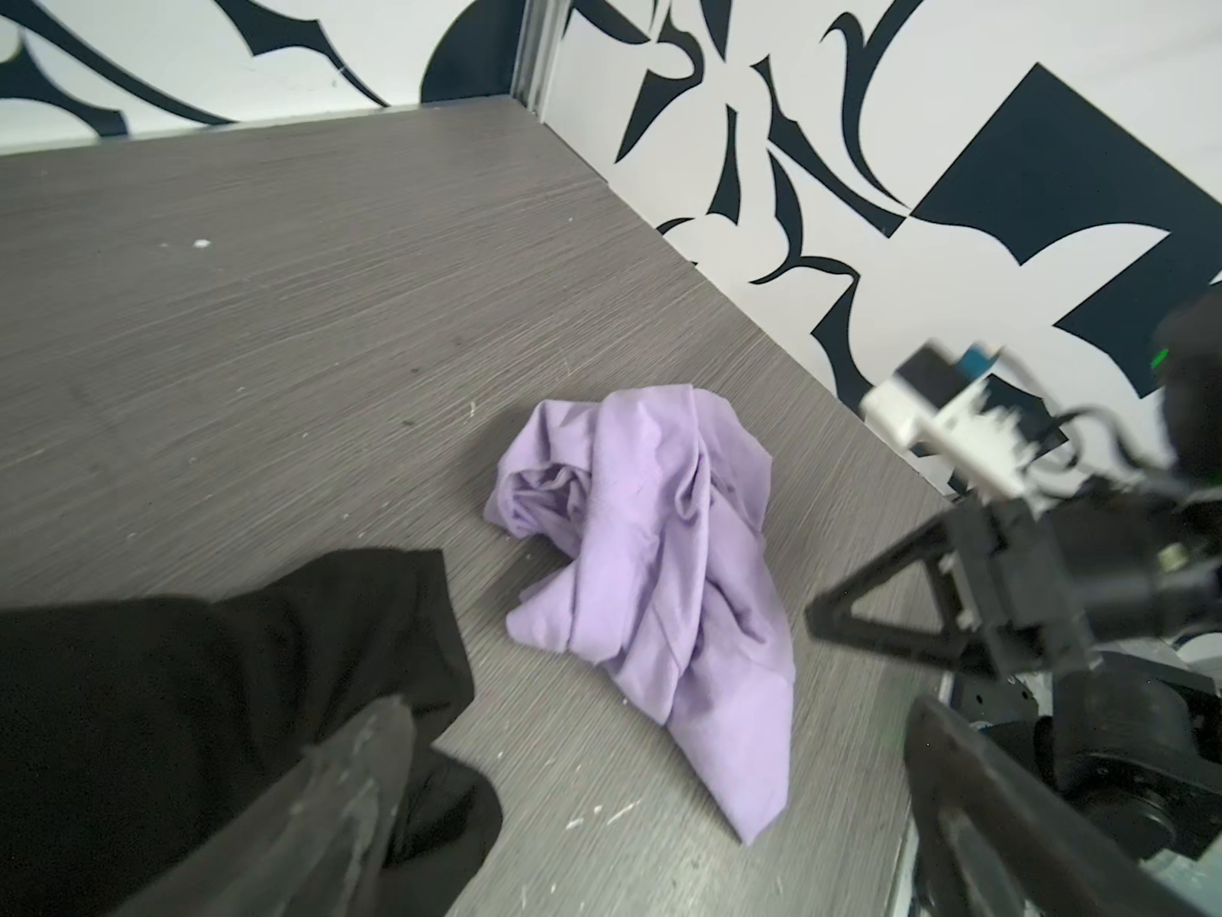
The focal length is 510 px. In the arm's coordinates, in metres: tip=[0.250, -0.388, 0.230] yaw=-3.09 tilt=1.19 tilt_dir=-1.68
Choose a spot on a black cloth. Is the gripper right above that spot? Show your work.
Black cloth: at (135, 698)
Where the gripper would land: (476, 833)
Error right in the picture ≈ -0.142 m
Error up in the picture ≈ 0.035 m
Picture right, in the arm's axes = (cos(yaw), sin(yaw)) = (cos(-3.09), sin(-3.09)) = (-0.999, -0.052)
Picture up, in the arm's axes = (-sin(yaw), cos(yaw)) = (0.052, -0.999)
Move = error right × picture right + error up × picture up = -0.142 × (-0.999, -0.052) + 0.035 × (0.052, -0.999) = (0.144, -0.028) m
New position = tip + move = (0.250, -0.388) + (0.144, -0.028) = (0.394, -0.416) m
Distance to move = √(0.144² + (-0.028)²) = 0.147 m
Lined up (within 0.02 m)? 0.147 ≥ 0.02, so no
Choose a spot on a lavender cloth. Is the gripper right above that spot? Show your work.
Lavender cloth: at (652, 539)
Where the gripper would land: (476, 833)
Error right in the picture ≈ 0.069 m
Error up in the picture ≈ 0.132 m
Picture right, in the arm's axes = (cos(yaw), sin(yaw)) = (cos(-3.09), sin(-3.09)) = (-0.999, -0.052)
Picture up, in the arm's axes = (-sin(yaw), cos(yaw)) = (0.052, -0.999)
Move = error right × picture right + error up × picture up = 0.069 × (-0.999, -0.052) + 0.132 × (0.052, -0.999) = (-0.062, -0.135) m
New position = tip + move = (0.250, -0.388) + (-0.062, -0.135) = (0.188, -0.523) m
Distance to move = √((-0.062)² + (-0.135)²) = 0.149 m
Lined up (within 0.02 m)? 0.149 ≥ 0.02, so no
